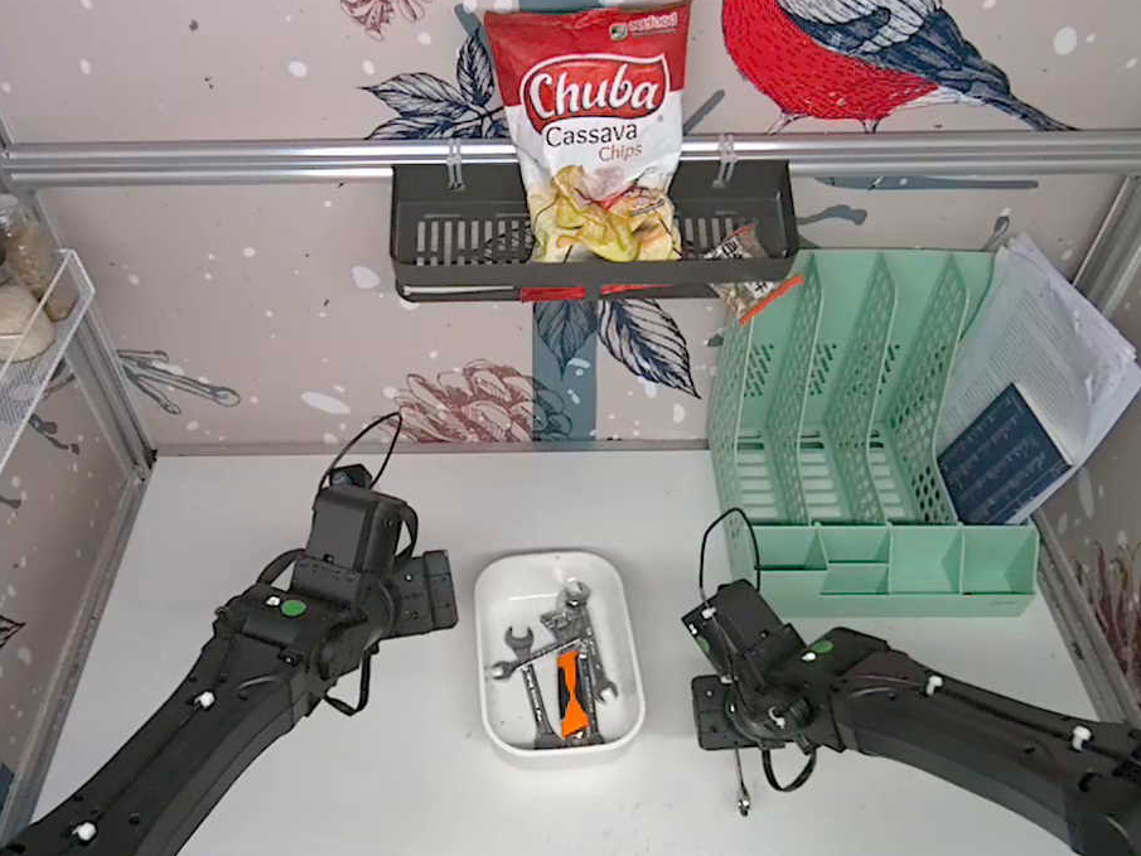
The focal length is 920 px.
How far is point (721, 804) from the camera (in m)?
0.918
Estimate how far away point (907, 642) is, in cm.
104.5
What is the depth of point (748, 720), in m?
0.741
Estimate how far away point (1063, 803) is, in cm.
48.7
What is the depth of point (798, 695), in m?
0.644
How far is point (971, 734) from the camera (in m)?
0.543
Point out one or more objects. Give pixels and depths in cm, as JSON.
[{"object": "white plastic storage box", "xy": [560, 641], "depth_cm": 102.5}, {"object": "small silver open-end wrench", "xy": [508, 668], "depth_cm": 100.5}, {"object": "long silver combination wrench", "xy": [544, 740], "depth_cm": 96.2}, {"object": "green plastic file organizer", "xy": [828, 499], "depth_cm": 117.9}, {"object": "orange handled adjustable wrench", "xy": [575, 717], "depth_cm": 96.7}, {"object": "dark blue notebook", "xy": [1007, 455], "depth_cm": 104.0}]
